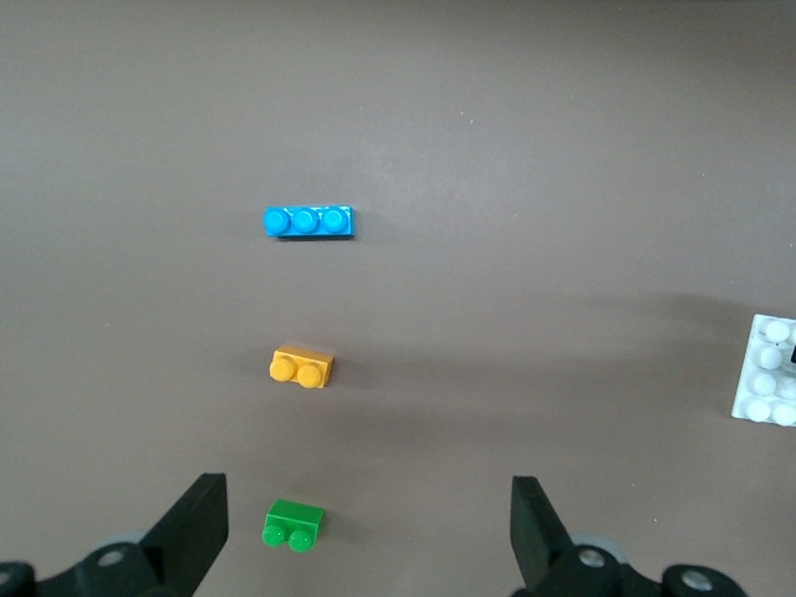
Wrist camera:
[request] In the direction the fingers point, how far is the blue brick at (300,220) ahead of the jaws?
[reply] 36.9 centimeters
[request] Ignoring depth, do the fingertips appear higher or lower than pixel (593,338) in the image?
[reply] lower
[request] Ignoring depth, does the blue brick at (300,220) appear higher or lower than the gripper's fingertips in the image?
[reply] higher
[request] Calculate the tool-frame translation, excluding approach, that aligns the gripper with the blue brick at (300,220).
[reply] 10.0 centimeters to the left, then 12.0 centimeters up
